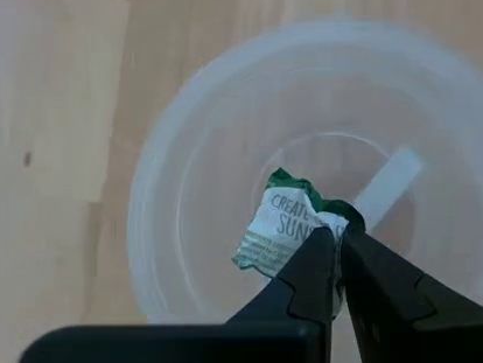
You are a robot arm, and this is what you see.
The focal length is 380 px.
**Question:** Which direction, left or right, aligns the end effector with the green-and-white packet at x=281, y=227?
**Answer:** left

